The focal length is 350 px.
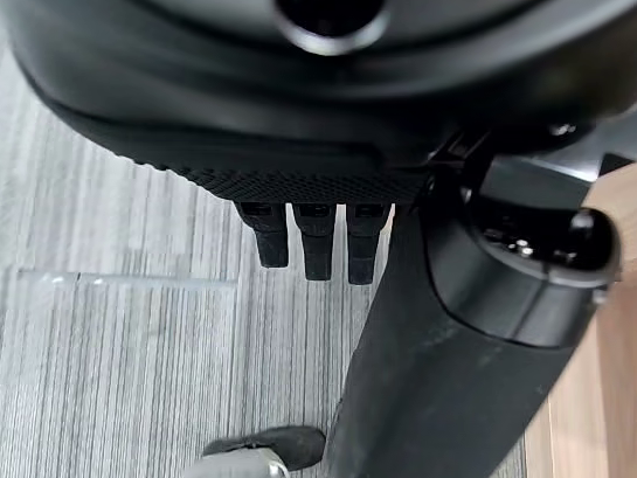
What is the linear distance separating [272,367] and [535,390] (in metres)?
0.507

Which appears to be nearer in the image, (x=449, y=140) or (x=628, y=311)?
(x=449, y=140)

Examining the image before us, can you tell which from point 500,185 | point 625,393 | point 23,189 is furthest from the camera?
point 23,189

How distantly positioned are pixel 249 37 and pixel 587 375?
1.963ft

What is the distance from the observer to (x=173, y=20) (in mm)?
45

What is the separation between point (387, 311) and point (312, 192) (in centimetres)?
3.4

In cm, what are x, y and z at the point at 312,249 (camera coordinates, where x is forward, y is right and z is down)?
(17.7, -0.3, 0.5)

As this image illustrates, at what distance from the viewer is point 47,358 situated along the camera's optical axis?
493mm

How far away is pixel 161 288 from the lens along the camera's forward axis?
0.530m

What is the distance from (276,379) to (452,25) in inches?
21.20

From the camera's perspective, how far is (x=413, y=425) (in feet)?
0.213

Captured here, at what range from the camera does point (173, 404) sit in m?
0.496

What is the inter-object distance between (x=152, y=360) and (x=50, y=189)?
0.281 metres

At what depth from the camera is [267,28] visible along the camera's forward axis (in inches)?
1.78

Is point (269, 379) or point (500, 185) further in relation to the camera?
point (269, 379)

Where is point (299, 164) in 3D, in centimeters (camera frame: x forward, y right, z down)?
(6.4, -0.3, -1.3)

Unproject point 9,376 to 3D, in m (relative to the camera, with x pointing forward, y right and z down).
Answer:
(0.484, -0.400, 0.181)

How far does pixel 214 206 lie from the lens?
0.565m

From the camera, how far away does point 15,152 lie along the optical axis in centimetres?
55.0

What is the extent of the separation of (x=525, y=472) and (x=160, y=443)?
0.531m

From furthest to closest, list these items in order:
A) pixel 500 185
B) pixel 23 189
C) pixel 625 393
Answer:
1. pixel 23 189
2. pixel 625 393
3. pixel 500 185

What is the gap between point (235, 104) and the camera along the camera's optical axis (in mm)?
52

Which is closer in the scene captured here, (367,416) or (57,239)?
(367,416)
